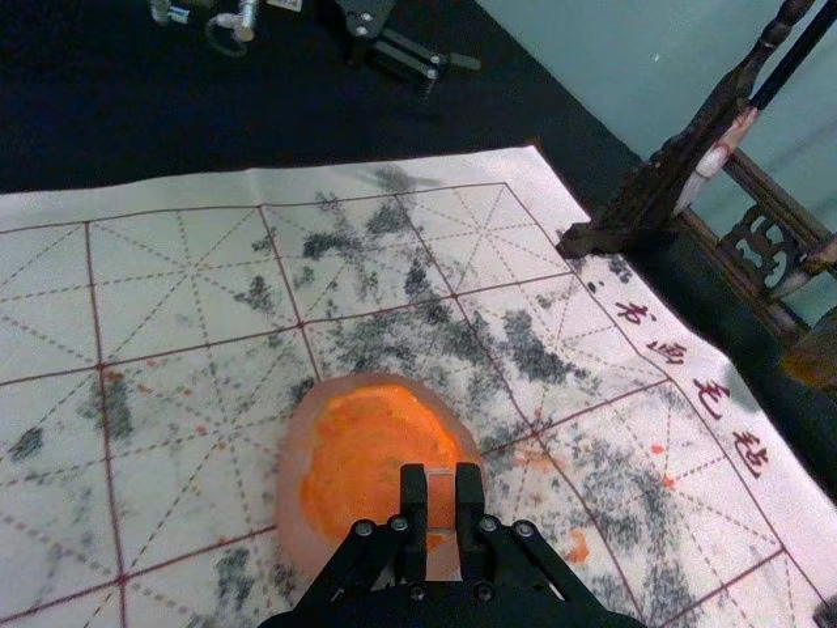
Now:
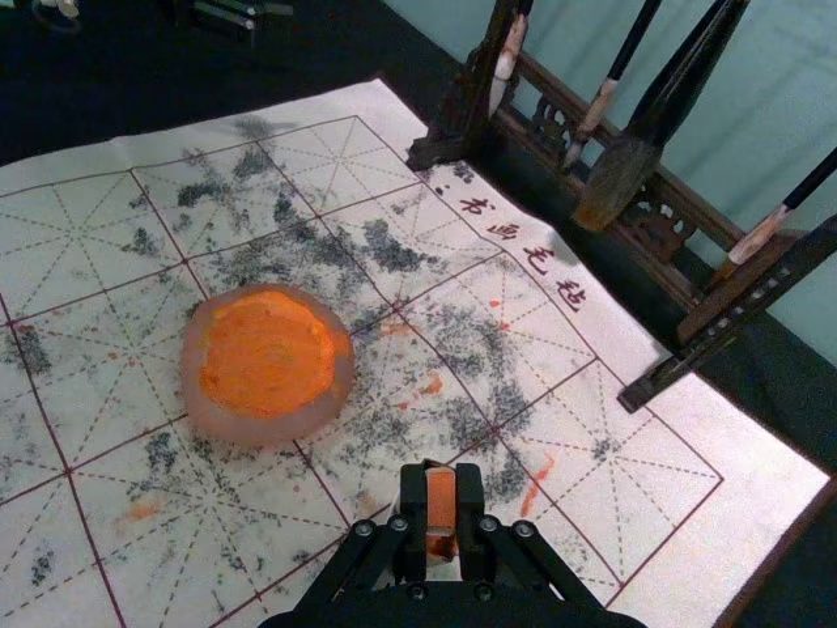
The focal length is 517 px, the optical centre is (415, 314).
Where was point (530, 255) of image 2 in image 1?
[701, 391]
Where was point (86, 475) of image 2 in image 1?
[142, 590]
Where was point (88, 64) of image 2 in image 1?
[238, 87]
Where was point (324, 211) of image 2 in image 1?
[462, 290]
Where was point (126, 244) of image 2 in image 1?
[240, 292]
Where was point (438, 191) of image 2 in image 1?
[591, 287]
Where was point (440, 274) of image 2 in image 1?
[590, 395]
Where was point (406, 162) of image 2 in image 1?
[556, 246]
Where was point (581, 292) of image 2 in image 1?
[762, 451]
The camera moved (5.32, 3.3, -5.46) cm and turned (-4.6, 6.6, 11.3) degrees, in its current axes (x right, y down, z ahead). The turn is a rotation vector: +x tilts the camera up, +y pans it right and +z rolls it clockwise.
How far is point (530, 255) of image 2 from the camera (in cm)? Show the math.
Same point in image 1: (701, 391)
Lens distortion: small
With the camera's turn undone = (701, 391) rotated by (4.6, -6.6, -11.3) degrees = (632, 298)
Parallax in x = 632 - 530 = 102 px
Pixels from centre = 632 - 415 = 217 px
Depth = (focal length * move right - pixels from centre * move ahead) / parallax = (517 * 5.32 - 217 * (-5.46)) / 102 = (2750.44 - (-1184.82)) / 102 = 3935.26 / 102 = 38.6 cm
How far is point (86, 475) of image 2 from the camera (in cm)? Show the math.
Same point in image 1: (142, 590)
Lens distortion: small
With the camera's turn undone = (142, 590) rotated by (4.6, -6.6, -11.3) degrees = (134, 608)
Parallax in y = 608 - 475 = 133 px
Pixels from centre = 608 - 314 = 294 px
Depth = (focal length * move down - pixels from centre * move ahead) / parallax = (517 * 3.3 - 294 * (-5.46)) / 133 = (1706.1 - (-1605.24)) / 133 = 3311.34 / 133 = 24.9 cm
